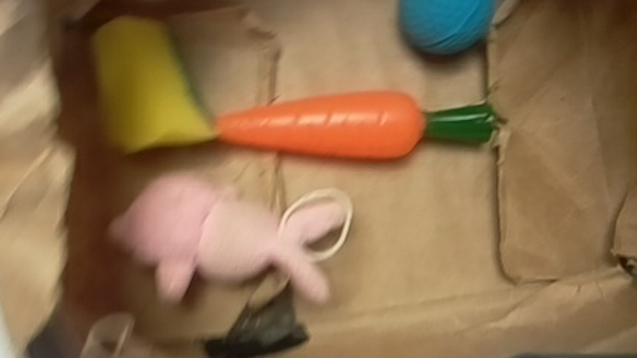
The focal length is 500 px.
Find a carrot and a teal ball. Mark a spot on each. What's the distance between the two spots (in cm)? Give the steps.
Carrot: at (325, 125), depth ~ 21.1 cm
Teal ball: at (448, 2), depth ~ 19.8 cm
Difference across the image ~ 6.9 cm
Depth difference = 21.1 - 19.8 = 1.3 cm
Total distance = sqrt(difference across the image**2 + depth difference**2) = sqrt(6.9**2 + 1.3**2) = 7.0 cm
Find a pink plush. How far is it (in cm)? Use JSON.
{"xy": [213, 237], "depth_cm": 19.7}
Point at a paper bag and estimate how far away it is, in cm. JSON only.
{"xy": [580, 205], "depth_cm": 22.6}
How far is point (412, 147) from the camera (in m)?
0.217
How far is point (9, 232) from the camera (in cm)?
12.5
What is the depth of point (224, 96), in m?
0.229
